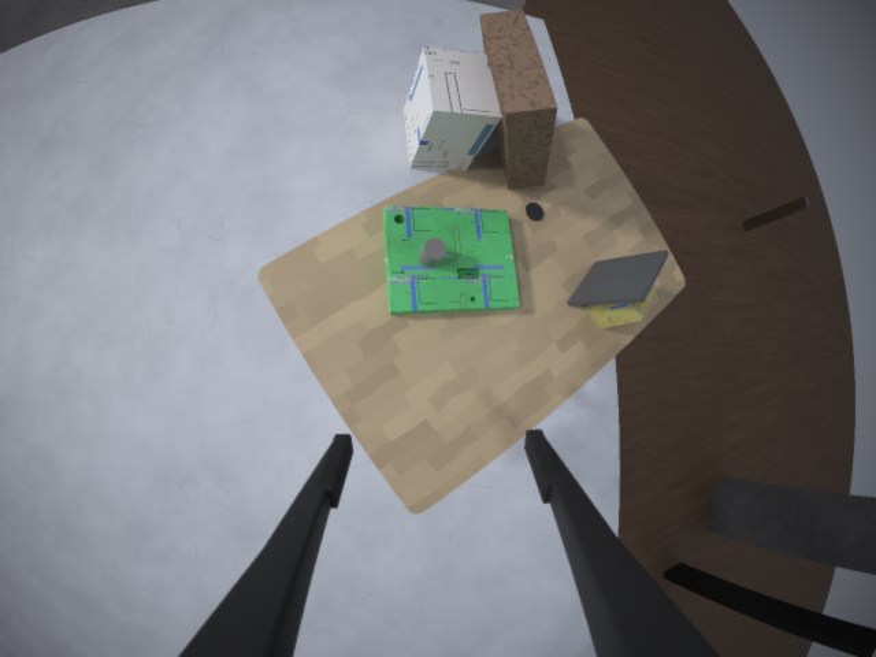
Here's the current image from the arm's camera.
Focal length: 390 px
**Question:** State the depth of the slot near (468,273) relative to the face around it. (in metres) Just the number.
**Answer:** 0.009

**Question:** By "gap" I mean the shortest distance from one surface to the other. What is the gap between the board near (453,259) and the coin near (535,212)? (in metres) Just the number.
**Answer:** 0.029

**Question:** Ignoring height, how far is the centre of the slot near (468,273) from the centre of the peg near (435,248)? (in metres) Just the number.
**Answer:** 0.038

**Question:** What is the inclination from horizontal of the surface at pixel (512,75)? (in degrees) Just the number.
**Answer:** 25

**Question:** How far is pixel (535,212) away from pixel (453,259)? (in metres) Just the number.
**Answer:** 0.114

